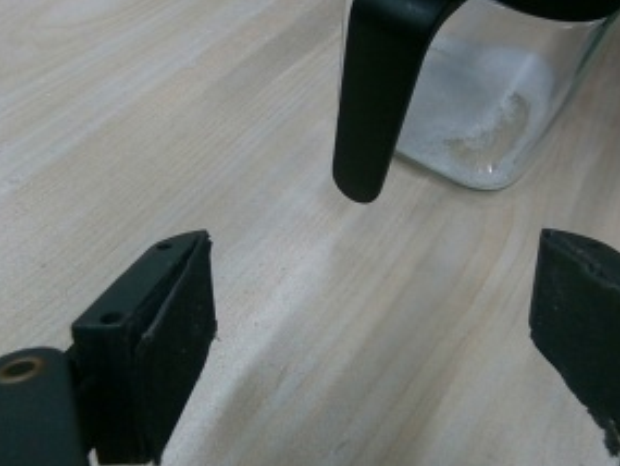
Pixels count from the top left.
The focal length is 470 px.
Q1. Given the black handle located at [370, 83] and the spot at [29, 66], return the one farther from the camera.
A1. Looks like the spot at [29, 66].

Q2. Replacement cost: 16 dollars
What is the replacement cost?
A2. The replacement cost is 16 dollars.

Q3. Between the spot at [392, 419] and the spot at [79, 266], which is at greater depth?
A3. The farther one is the spot at [79, 266].

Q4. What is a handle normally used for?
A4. It is used for gripping something so it can be lifted, carried or poured.

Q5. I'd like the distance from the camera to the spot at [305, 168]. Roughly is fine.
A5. The spot at [305, 168] sits about 0.16 metres away.

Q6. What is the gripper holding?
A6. The gripper isn't holding anything; its fingers are open and empty.

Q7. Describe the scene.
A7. A glass vessel with a black handle stands on a pale wood-grain surface, with some whitish residue visible inside it. Two dark gripper fingers reach in from the left and right edges of the view.

